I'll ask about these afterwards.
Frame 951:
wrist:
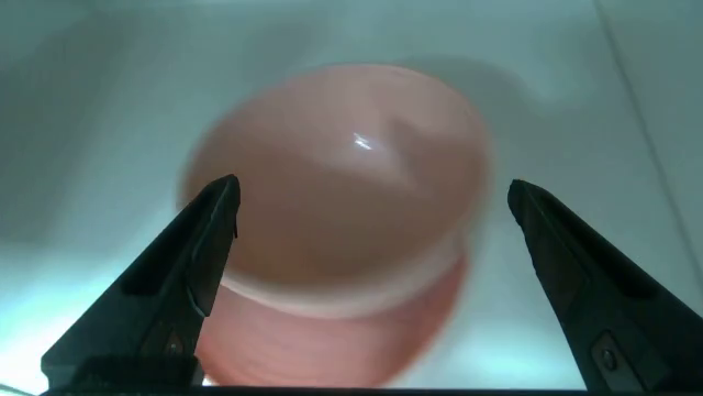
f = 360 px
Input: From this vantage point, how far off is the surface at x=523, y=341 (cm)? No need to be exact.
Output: 17
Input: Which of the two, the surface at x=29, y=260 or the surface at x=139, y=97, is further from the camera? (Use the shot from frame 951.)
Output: surface at x=139, y=97
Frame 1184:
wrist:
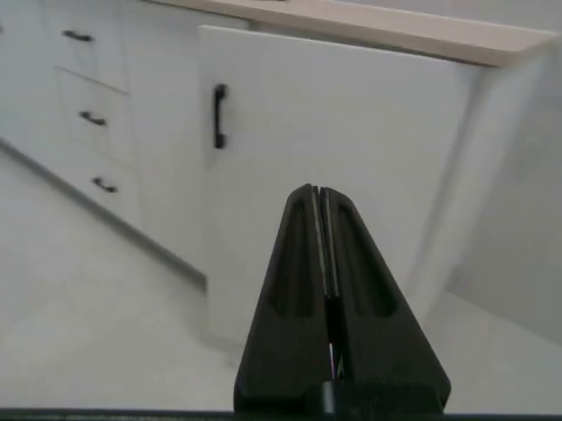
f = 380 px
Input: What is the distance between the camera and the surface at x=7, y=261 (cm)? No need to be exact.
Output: 124
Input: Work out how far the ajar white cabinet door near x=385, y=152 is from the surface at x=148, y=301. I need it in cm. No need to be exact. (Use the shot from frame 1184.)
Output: 86
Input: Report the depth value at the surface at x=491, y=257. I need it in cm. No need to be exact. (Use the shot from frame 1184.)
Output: 111
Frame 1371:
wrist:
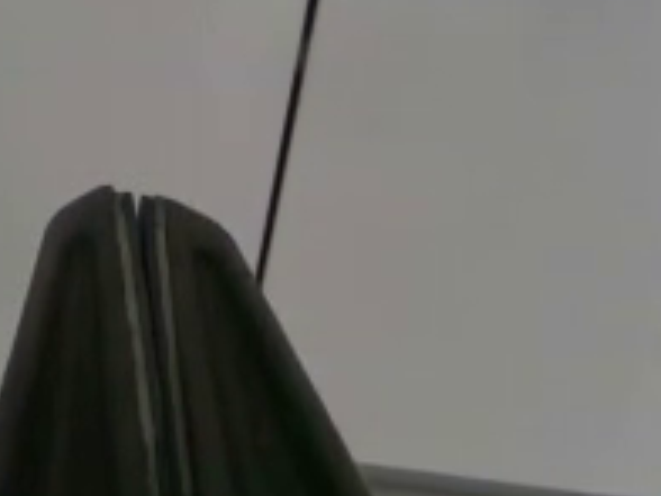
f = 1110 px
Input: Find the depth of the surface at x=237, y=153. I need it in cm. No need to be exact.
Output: 53
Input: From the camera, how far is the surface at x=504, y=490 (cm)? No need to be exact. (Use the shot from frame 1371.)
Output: 83
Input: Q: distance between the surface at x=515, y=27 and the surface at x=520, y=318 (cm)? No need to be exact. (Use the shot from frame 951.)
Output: 29
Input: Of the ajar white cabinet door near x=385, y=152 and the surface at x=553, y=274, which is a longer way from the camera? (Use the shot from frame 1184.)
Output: surface at x=553, y=274
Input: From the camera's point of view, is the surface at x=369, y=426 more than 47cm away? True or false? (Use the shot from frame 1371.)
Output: True
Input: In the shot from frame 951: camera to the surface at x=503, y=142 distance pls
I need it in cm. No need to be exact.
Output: 25
